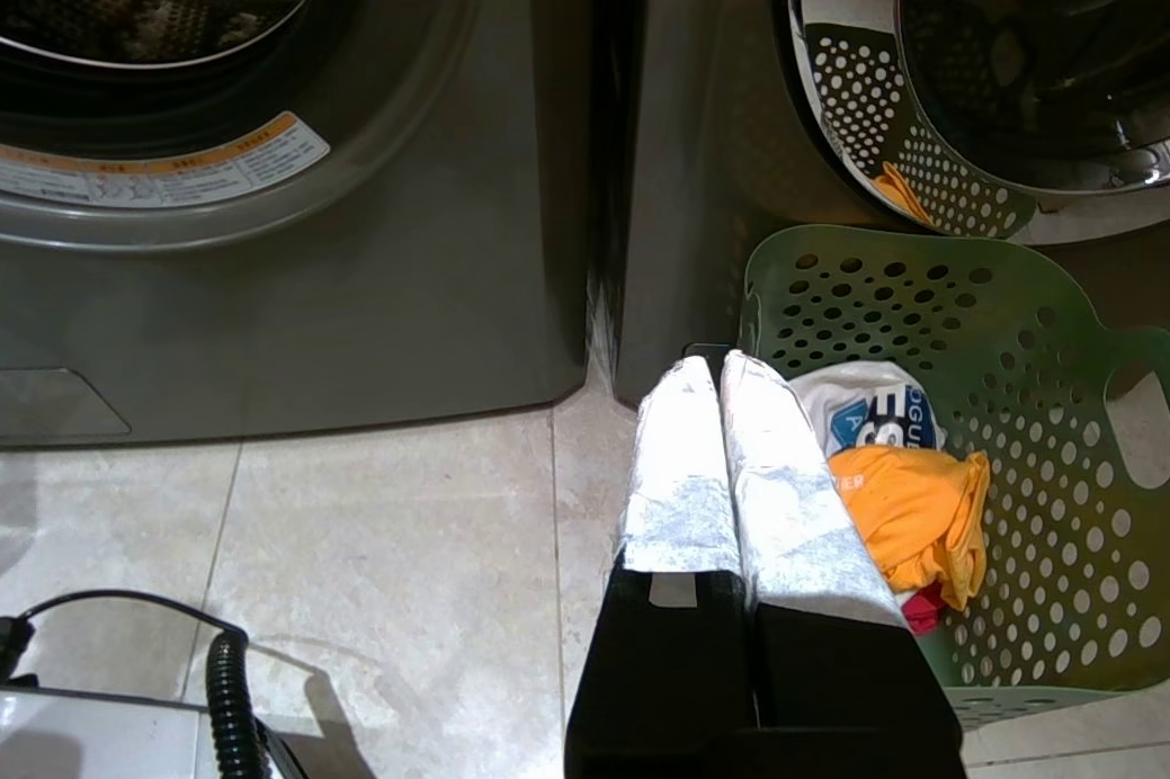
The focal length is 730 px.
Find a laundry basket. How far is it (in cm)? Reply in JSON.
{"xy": [1071, 449], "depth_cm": 59.9}
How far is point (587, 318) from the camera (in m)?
0.833
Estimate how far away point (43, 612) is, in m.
0.673
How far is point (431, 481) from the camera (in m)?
0.786
